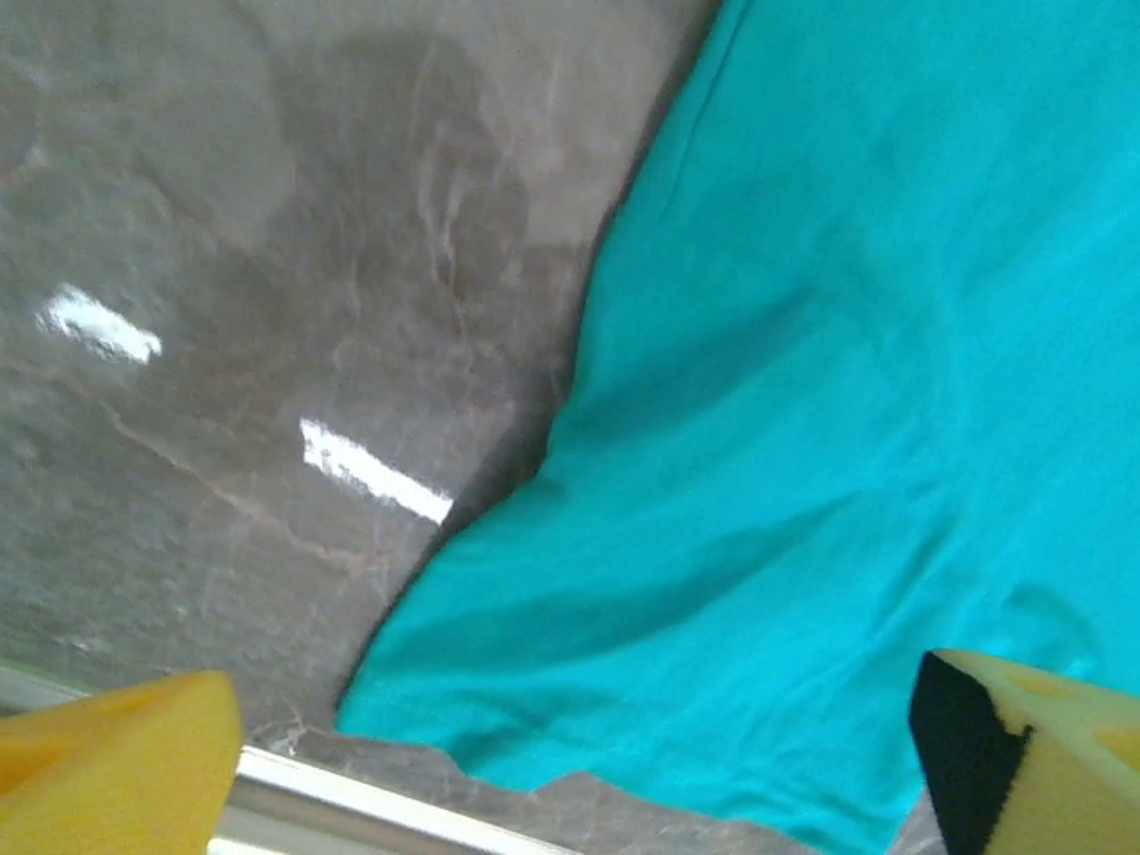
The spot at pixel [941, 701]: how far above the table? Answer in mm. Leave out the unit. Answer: 73
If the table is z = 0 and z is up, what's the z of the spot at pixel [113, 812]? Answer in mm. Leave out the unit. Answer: 69
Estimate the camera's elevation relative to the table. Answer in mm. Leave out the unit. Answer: 126
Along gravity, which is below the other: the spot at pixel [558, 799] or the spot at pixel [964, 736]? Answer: spot at pixel [558, 799]
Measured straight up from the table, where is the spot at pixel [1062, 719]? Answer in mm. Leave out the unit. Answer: 86
